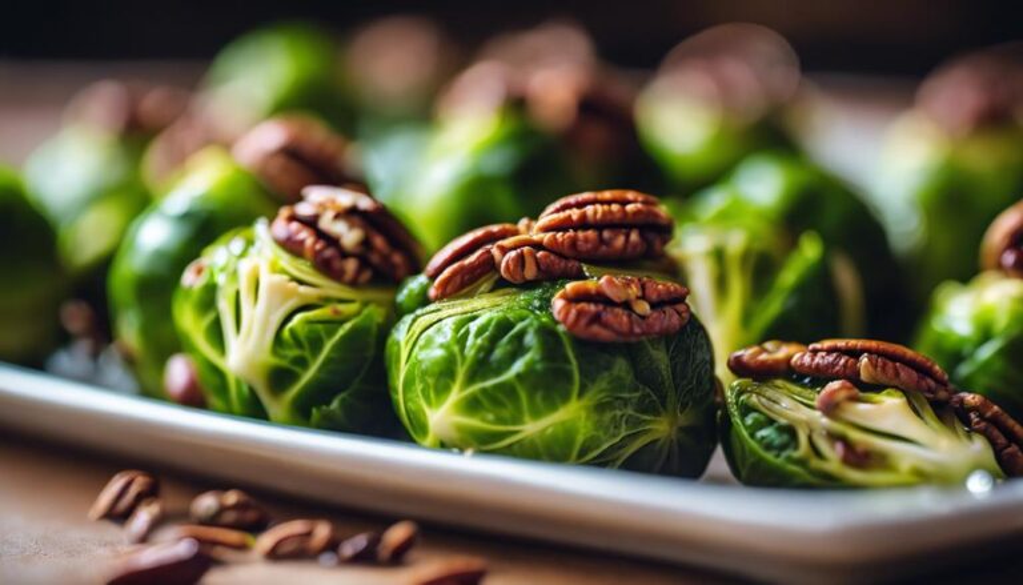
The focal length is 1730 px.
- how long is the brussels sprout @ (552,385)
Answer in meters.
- approx. 0.041 metres
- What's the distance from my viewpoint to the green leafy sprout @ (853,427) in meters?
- approx. 0.208 metres
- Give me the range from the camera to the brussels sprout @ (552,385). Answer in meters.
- approx. 0.210 metres
